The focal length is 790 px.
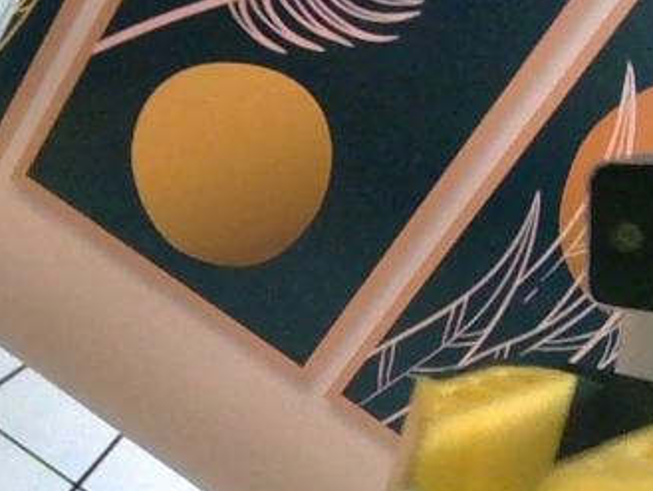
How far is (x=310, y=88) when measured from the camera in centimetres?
66.6

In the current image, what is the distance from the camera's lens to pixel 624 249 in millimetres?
220

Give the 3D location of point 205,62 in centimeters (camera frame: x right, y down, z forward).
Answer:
(-10.4, -15.5, 67.2)

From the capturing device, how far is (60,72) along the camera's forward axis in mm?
685

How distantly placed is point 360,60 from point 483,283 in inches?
8.42

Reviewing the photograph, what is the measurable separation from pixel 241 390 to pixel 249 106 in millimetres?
257

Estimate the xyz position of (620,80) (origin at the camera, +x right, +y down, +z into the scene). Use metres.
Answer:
(0.230, -0.129, 0.640)

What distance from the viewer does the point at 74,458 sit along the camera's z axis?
0.579 m

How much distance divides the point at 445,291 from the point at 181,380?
0.256m

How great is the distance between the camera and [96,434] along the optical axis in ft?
2.041

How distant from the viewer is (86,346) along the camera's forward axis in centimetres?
72.8

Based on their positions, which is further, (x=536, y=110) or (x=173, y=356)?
(x=173, y=356)

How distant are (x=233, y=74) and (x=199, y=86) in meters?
0.031

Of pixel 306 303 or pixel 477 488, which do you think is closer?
pixel 477 488

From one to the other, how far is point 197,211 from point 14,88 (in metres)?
0.197

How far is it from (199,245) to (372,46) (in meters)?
0.226

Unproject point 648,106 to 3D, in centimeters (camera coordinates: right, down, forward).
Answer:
(25.3, -10.9, 64.1)

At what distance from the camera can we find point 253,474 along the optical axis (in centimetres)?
73.3

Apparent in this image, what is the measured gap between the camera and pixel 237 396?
0.722 metres

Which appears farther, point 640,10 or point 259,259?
point 259,259

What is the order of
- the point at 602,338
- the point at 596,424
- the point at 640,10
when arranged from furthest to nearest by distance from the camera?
the point at 602,338, the point at 640,10, the point at 596,424

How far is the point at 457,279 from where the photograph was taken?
684 millimetres

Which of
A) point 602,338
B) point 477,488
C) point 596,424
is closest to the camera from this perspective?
point 477,488
